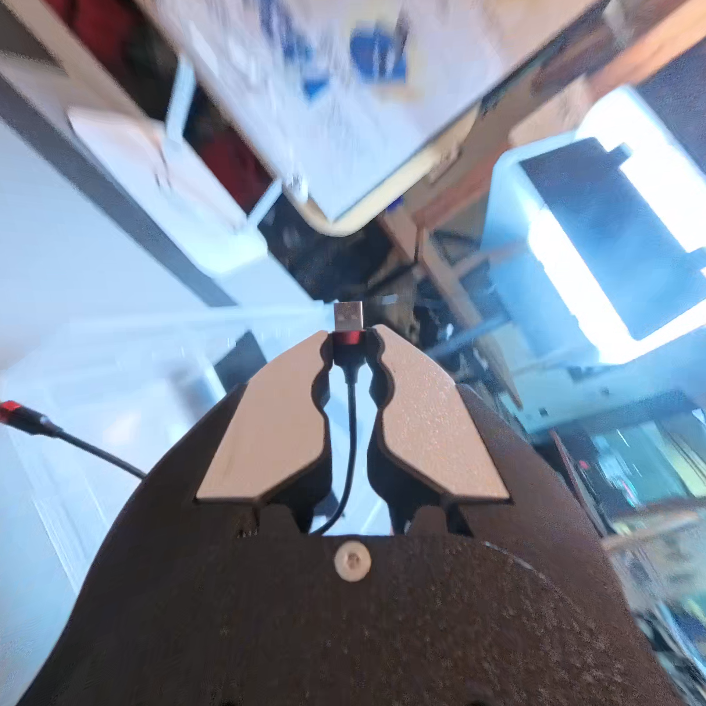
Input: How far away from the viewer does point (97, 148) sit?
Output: approximately 0.333 m
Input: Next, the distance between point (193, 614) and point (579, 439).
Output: approximately 4.002 m
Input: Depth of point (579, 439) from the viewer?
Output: approximately 3.119 m
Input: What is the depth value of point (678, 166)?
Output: approximately 0.221 m
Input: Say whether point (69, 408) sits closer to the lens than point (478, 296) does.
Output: yes
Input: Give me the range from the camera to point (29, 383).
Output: approximately 0.205 m
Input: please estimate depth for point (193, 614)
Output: approximately 0.044 m
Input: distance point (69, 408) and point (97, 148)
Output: approximately 0.306 m
